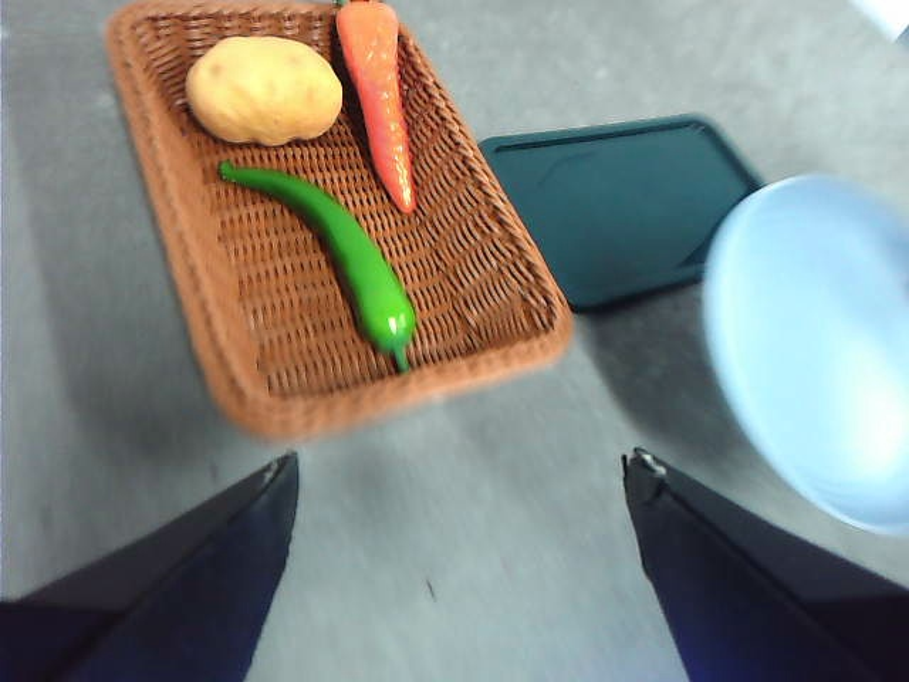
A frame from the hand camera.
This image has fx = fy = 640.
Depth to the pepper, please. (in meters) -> around 0.373 m
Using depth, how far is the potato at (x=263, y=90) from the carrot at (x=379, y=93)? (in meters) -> around 0.074 m
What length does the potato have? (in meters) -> around 0.092 m
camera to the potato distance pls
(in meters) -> around 0.383 m
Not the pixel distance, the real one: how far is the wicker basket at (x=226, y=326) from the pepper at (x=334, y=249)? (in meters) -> around 0.091 m
